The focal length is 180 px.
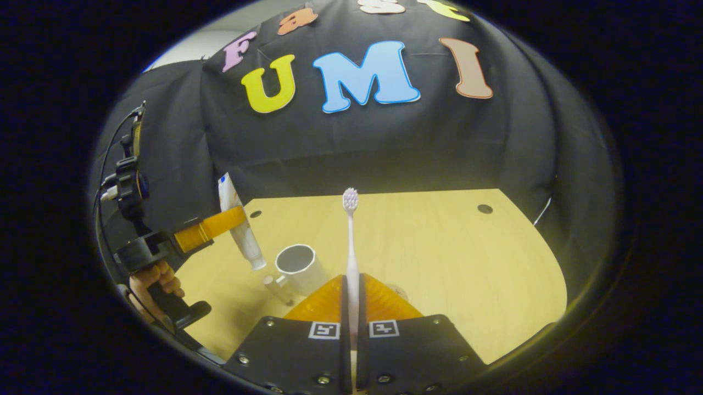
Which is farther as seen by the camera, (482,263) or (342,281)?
(482,263)

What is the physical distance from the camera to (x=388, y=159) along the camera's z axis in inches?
24.53

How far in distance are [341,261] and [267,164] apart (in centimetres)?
66.3

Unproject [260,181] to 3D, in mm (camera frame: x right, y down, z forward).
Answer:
(-482, -126, 829)

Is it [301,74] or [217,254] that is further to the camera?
[301,74]

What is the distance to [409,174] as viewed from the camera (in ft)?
2.067

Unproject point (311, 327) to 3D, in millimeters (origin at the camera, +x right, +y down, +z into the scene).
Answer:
(-20, 70, 64)

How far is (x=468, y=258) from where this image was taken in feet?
1.062

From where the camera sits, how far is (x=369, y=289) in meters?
0.115

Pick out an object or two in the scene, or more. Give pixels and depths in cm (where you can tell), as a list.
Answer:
- light wooden table (456,258): 33.5 cm
- white cup (296,265): 31.6 cm
- round coaster (399,293)
- slim white toothbrush (350,241)
- toothpaste (239,227)

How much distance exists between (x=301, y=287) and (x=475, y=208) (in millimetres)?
559

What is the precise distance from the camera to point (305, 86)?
54.8cm

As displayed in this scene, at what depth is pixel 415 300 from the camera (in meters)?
0.266

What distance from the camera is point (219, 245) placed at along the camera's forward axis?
0.497m

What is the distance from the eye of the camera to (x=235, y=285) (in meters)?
0.330

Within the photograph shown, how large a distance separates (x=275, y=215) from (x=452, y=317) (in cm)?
67.8

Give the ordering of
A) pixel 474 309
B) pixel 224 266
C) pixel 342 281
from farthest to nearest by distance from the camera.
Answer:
pixel 224 266
pixel 474 309
pixel 342 281

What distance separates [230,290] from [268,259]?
0.156m
